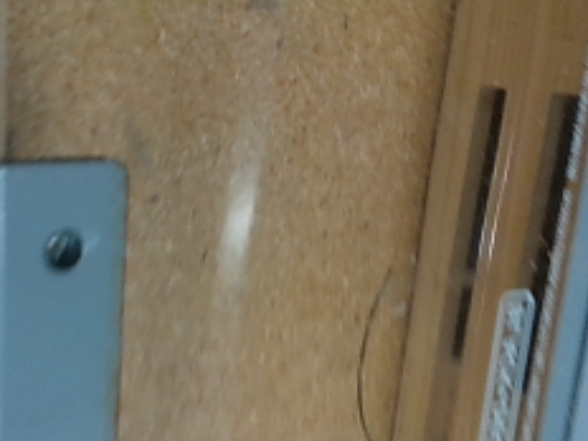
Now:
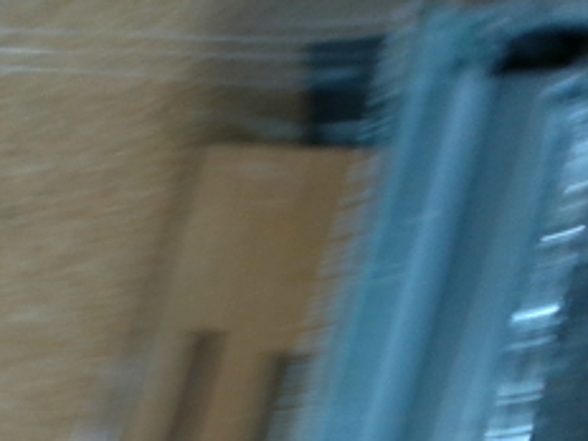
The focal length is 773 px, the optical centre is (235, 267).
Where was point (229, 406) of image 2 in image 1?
[517, 136]
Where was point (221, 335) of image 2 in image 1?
[504, 86]
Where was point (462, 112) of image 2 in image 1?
out of view
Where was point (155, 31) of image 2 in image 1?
out of view
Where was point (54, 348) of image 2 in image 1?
[380, 116]
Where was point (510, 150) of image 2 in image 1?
out of view
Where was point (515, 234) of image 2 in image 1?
out of view
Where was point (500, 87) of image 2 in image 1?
out of view
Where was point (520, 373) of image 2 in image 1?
out of view
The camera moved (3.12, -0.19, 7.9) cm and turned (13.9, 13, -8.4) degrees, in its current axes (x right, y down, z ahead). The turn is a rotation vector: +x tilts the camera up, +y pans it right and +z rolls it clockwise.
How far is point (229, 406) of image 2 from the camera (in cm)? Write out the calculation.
In image 1: (517, 136)
Lens distortion: small
Without the rotation = (517, 136) rotated by (-13.9, -13, 8.4) degrees = (331, 355)
Shift in x = 331 - 229 = 102 px
Pixels from centre = 331 - 235 = 96 px
Depth = (focal length * move right - pixels from centre * move ahead) / shift = (773 * 3.12 - 96 * 7.9) / 102 = (2411.76 - 758.4) / 102 = 1653.36 / 102 = 16.2 cm
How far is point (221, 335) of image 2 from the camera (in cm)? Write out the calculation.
In image 1: (504, 86)
Lens distortion: small
Without the rotation = (504, 86) rotated by (-13.9, -13, 8.4) degrees = (323, 307)
Shift in x = 323 - 221 = 102 px
Pixels from centre = 323 - 235 = 88 px
Depth = (focal length * move right - pixels from centre * move ahead) / shift = (773 * 3.12 - 88 * 7.9) / 102 = (2411.76 - 695.2) / 102 = 1716.56 / 102 = 16.8 cm
